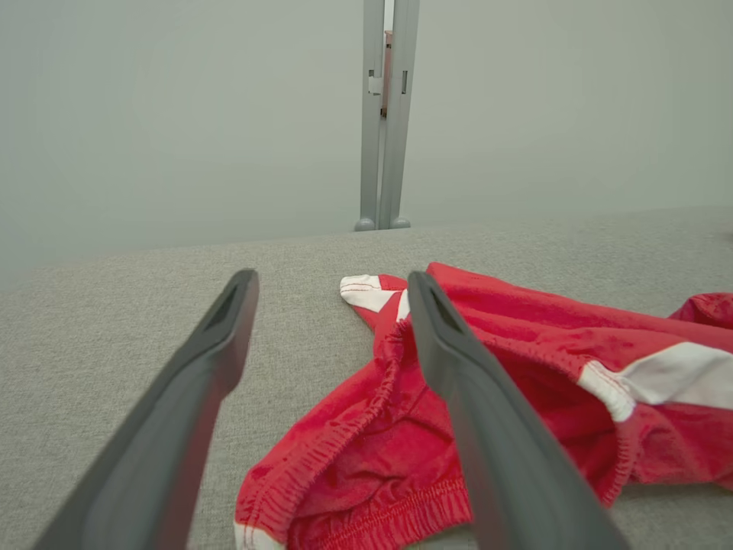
the surface at (132,195) depth (from camera):
60.4 centimeters.
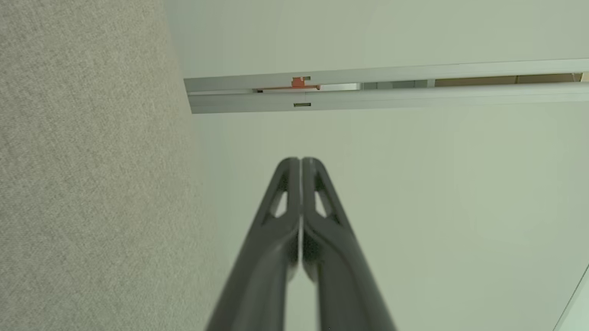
the surface at (423,323) depth (from camera):
113.0 centimeters.
